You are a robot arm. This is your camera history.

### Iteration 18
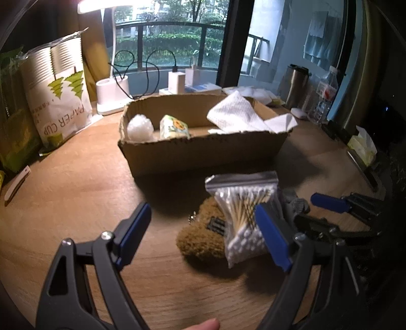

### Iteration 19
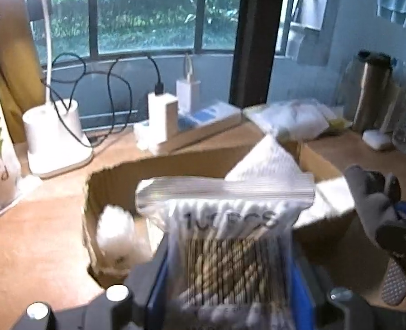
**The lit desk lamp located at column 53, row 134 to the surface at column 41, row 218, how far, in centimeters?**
13.5

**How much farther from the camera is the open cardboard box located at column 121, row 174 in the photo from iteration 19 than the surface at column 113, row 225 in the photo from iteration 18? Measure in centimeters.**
13.0

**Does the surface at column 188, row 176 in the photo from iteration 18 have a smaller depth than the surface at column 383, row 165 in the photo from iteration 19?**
Yes.

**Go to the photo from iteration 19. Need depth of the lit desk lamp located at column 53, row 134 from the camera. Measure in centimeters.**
36.9

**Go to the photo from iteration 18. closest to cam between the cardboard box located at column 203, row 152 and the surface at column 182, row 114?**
cardboard box located at column 203, row 152

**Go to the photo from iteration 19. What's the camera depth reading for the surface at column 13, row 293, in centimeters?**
20.6

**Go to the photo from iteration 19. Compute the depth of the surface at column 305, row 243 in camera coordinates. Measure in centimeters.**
24.4

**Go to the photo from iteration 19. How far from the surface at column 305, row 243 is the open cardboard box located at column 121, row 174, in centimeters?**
19.8

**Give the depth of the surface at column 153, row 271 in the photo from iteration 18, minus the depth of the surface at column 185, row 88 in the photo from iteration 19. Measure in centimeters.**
-34.4

